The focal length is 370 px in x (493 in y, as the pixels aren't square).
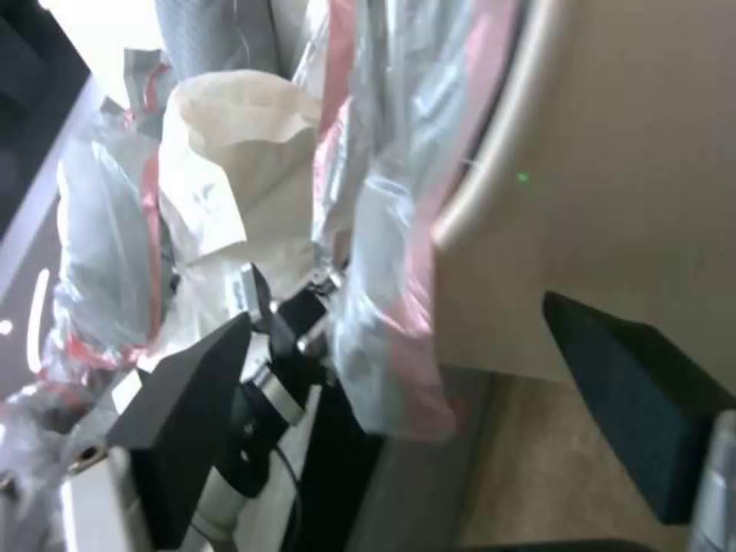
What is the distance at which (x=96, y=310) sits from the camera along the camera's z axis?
1.493ft

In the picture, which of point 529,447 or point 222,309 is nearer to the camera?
point 222,309

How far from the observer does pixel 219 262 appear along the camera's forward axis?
1.548 feet

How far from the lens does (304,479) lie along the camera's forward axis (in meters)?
0.489

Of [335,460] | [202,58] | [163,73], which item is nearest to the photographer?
[335,460]

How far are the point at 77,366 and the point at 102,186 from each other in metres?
0.536

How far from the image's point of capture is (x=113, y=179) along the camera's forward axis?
0.456 metres

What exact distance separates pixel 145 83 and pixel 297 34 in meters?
0.446

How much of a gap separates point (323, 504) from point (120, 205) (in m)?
0.385

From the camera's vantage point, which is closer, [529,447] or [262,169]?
[262,169]

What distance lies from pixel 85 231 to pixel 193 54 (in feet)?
0.961

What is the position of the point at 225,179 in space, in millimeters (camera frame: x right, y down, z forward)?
(-142, -70, 369)

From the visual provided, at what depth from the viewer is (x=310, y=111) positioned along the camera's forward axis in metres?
0.444

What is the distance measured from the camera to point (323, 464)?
19.69 inches

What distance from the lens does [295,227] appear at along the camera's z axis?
1.574 feet

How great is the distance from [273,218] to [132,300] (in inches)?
7.81

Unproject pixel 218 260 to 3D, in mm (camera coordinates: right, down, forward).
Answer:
(-190, -13, 472)

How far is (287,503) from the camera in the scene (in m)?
0.470

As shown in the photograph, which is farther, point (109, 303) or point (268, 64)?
point (268, 64)

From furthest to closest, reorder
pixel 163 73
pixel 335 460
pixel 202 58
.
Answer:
1. pixel 163 73
2. pixel 202 58
3. pixel 335 460

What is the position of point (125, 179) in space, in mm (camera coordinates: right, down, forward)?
(-300, -87, 457)

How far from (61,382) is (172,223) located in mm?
557

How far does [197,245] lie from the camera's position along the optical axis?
464mm
